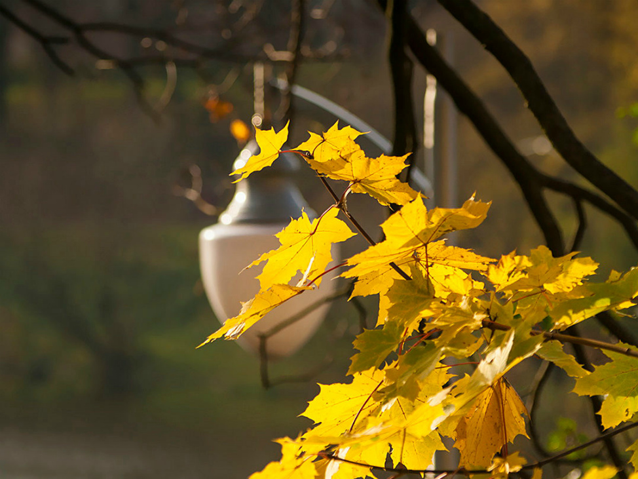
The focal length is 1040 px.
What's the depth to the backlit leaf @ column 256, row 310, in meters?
0.984 m
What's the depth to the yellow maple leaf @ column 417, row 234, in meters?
0.948 m
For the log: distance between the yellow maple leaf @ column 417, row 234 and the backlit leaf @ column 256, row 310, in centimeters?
17.0 cm
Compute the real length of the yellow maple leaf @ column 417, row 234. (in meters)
0.148 m
